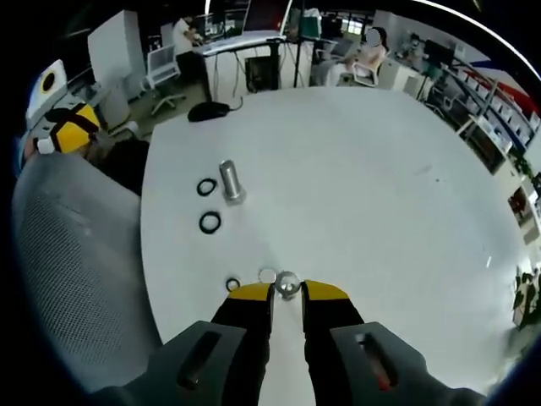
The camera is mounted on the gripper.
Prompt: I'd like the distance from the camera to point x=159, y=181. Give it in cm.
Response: 27.5

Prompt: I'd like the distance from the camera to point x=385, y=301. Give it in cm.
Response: 17.8

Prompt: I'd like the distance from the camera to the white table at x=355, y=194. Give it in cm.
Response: 26.9

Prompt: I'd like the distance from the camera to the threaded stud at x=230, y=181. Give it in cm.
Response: 21.7

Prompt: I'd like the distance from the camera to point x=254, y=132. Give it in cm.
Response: 35.1

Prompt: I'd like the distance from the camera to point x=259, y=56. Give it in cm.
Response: 143.3

